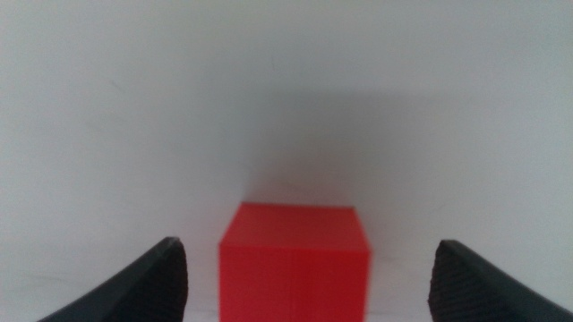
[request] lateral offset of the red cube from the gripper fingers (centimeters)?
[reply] left: 0.4 centimetres
